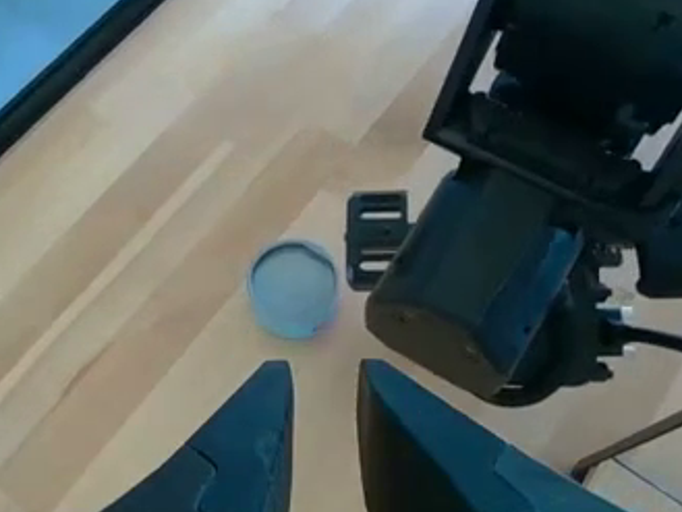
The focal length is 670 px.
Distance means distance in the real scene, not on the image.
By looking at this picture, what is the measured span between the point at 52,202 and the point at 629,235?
1.456 ft

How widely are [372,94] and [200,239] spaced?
19.6 centimetres

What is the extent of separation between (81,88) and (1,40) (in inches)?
55.63

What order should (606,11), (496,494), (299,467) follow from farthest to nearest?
(299,467) → (606,11) → (496,494)

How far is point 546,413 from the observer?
0.467 m

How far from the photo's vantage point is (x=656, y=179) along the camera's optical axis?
21.8cm

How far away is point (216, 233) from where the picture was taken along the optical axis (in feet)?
1.700

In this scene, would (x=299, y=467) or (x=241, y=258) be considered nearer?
(x=299, y=467)

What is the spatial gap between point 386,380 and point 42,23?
196.7 cm

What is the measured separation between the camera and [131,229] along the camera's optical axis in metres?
0.517

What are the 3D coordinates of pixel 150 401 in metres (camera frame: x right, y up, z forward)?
(-0.135, -0.102, 0.457)

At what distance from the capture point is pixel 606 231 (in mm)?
231

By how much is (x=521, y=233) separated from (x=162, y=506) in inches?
7.19

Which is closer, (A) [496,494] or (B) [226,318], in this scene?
(A) [496,494]

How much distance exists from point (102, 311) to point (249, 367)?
0.395 ft

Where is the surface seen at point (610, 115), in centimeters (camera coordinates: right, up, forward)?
(8.0, 4.2, 21.5)

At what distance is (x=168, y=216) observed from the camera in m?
0.523

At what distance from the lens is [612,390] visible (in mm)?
476

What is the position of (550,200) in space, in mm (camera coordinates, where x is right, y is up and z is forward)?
(66, 18, 227)

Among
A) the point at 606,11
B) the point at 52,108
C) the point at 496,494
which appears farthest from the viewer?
the point at 52,108

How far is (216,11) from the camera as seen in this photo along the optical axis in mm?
622

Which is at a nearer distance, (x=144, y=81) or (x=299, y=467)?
(x=299, y=467)

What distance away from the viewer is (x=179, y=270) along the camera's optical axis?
0.503 meters
